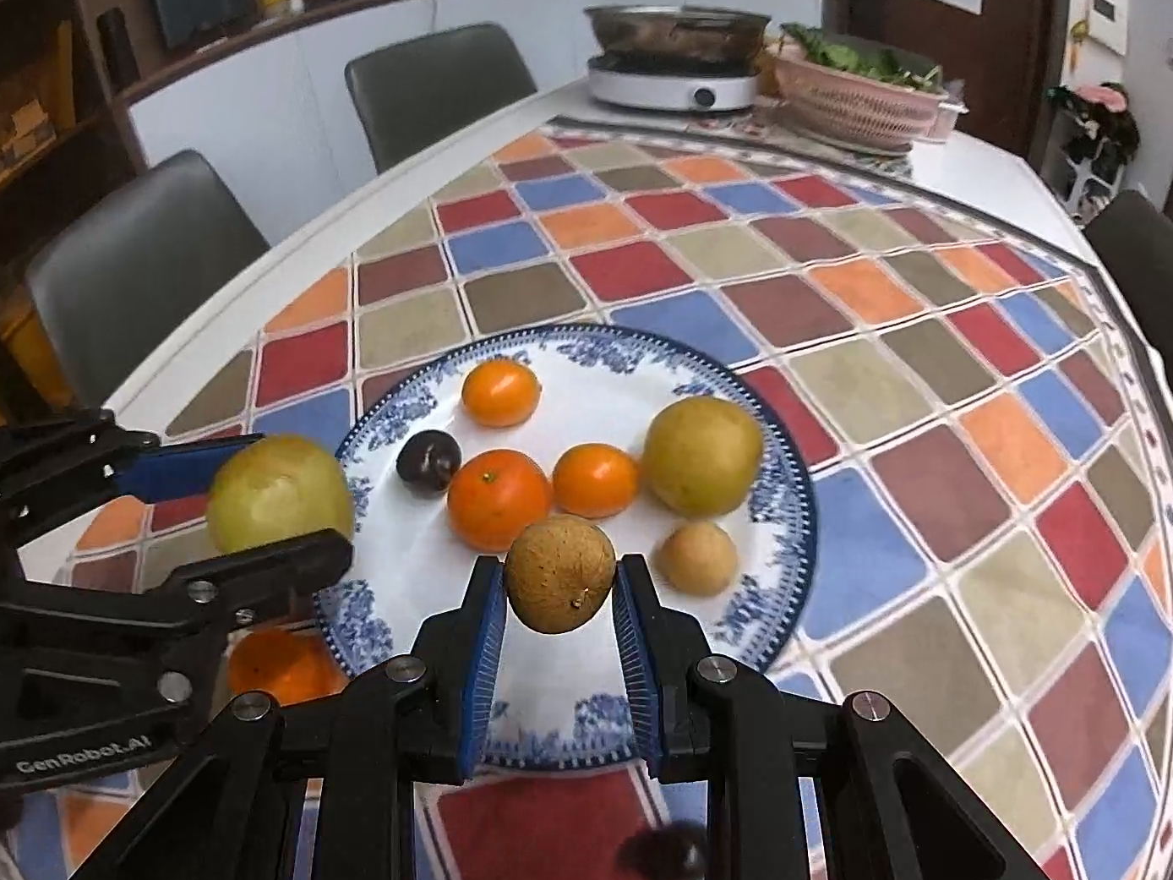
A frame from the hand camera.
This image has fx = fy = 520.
How far is the plate at (x=558, y=713) from me, looking through this camera, in m? A rough figure will do. Reply in plain English. Answer: The depth is 0.16 metres.
what's the real distance the plate at (x=558, y=713) to the small brown fruit at (x=562, y=560)
Answer in m. A rough figure will do. Reply in plain English. Answer: Best guess: 0.08 metres.
For this image, determine the depth of the small brown fruit at (x=562, y=560). Answer in m. A rough figure will do. Reply in plain English. Answer: Around 0.11 metres.
